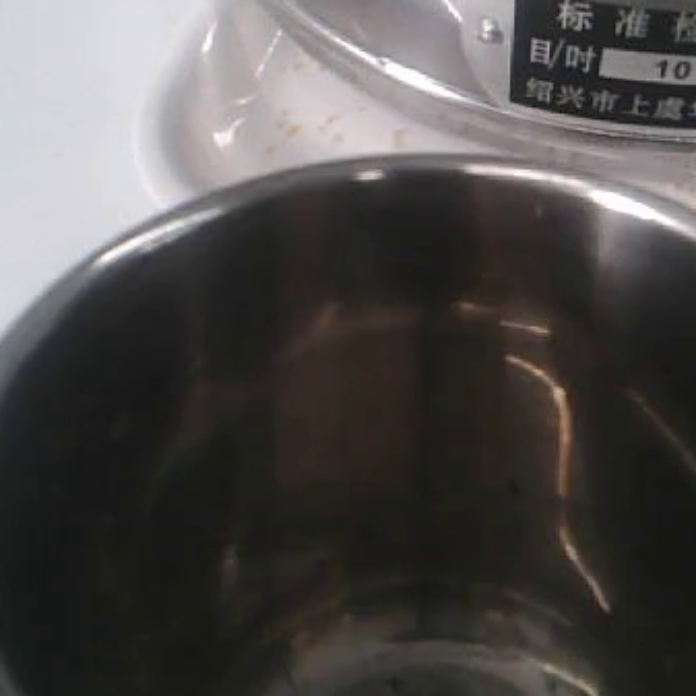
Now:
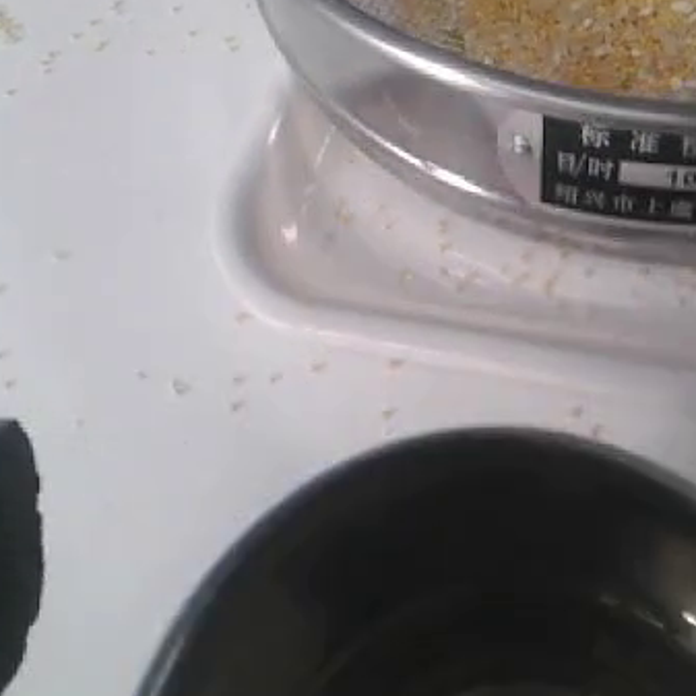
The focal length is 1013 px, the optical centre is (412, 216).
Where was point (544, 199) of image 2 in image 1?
[513, 97]
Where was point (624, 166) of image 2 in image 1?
[607, 55]
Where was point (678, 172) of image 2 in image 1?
[669, 62]
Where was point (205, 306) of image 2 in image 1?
[127, 224]
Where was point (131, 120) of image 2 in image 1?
[52, 24]
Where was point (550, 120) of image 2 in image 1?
out of view
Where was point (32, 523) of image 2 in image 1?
on the gripper
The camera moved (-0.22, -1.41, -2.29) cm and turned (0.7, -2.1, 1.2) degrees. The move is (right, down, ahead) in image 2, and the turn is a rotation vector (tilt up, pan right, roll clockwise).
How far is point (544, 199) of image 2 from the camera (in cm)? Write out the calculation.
In image 1: (513, 97)
Lens distortion: small
Without the rotation = (513, 97) rotated by (-0.7, 2.1, -1.2) degrees = (548, 107)
Disparity in y = 107 - 199 = -92 px
Pixels from centre = 107 - 216 = -109 px
Depth = (focal length · move down - pixels from centre · move ahead) / disparity = (1013 · (-1.41) - (-109) · (-2.29)) / (-92) = (-1428.33 - 249.61) / (-92) = -1677.94 / (-92) = 18.2 cm
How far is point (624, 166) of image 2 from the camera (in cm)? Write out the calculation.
In image 1: (607, 55)
Lens distortion: small
Without the rotation = (607, 55) rotated by (-0.7, 2.1, -1.2) degrees = (642, 62)
Disparity in y = 62 - 166 = -104 px
Pixels from centre = 62 - 216 = -154 px
Depth = (focal length · move down - pixels from centre · move ahead) / disparity = (1013 · (-1.41) - (-154) · (-2.29)) / (-104) = (-1428.33 - 352.66) / (-104) = -1780.99 / (-104) = 17.1 cm
